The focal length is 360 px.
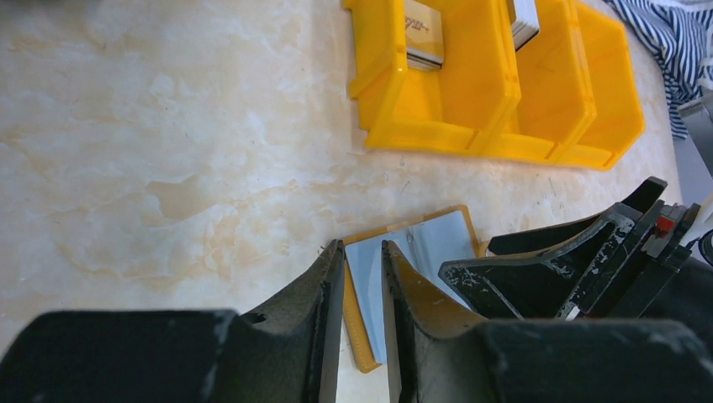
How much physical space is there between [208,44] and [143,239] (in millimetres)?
149

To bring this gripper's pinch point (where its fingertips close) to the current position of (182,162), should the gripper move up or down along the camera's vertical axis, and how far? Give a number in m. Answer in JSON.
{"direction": "up", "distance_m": 0.046}

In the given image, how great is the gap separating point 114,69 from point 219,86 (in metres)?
0.07

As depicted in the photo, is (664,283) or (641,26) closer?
(664,283)

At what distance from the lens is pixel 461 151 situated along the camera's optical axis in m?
0.33

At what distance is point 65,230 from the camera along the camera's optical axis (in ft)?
0.68

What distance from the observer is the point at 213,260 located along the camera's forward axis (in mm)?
244

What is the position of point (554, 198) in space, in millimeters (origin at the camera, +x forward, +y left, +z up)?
(446, -237, 4)

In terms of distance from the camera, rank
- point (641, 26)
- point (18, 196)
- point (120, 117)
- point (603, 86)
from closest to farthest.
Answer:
point (18, 196)
point (120, 117)
point (603, 86)
point (641, 26)

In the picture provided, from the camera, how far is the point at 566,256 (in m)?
0.18

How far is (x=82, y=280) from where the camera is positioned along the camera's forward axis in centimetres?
20.8

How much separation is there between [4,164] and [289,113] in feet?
0.57

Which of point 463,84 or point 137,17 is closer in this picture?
point 137,17

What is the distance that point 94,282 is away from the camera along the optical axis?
0.21 meters

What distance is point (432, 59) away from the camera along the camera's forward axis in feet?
1.18

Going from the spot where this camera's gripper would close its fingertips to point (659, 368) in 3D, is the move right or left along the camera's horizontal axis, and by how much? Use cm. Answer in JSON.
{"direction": "right", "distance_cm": 2.5}

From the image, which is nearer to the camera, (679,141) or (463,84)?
(463,84)

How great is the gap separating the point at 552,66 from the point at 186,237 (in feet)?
1.32

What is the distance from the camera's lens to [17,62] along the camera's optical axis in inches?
8.30

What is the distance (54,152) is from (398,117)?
0.23 m

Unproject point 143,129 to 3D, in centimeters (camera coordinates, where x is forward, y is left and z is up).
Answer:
(23.7, 14.4, 4.7)

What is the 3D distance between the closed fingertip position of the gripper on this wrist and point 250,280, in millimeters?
135

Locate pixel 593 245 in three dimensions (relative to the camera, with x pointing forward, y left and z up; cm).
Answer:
(17.4, -11.2, -2.1)

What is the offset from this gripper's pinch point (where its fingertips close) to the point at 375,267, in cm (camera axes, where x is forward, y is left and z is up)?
(14.9, -1.1, -3.5)

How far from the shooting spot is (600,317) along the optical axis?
184mm

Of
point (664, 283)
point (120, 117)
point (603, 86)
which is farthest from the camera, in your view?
point (603, 86)

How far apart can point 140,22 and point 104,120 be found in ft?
0.25
